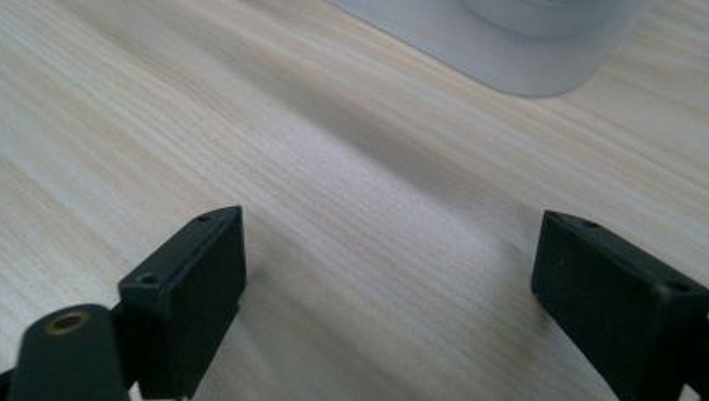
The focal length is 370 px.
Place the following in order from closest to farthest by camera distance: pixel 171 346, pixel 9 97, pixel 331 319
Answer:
pixel 171 346, pixel 331 319, pixel 9 97

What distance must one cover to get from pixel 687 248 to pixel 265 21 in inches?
6.05

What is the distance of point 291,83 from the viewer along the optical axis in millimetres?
127

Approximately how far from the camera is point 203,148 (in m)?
0.117

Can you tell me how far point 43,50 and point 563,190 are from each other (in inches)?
7.21

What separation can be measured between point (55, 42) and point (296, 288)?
12.8 cm

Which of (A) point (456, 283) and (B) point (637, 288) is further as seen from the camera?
(A) point (456, 283)

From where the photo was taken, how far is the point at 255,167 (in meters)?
0.115

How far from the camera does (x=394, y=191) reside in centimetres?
11.2

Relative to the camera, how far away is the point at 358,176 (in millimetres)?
114

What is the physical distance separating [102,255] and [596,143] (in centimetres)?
15.2

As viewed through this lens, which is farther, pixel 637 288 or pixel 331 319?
pixel 331 319

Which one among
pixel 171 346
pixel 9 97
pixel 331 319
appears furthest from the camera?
pixel 9 97

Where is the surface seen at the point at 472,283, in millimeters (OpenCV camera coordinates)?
(32, 22, 102)

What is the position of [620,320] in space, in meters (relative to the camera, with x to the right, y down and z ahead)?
(0.046, 0.021, 0.064)

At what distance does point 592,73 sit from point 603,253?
90 millimetres

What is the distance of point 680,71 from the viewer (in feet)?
0.425

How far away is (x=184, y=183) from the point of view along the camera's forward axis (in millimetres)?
113

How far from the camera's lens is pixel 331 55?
5.19 inches

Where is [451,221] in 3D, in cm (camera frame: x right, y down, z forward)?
(2.8, 0.6, 10.8)

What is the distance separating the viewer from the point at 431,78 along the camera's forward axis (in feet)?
0.421

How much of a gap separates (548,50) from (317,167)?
9.3 cm

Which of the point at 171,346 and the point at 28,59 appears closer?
the point at 171,346
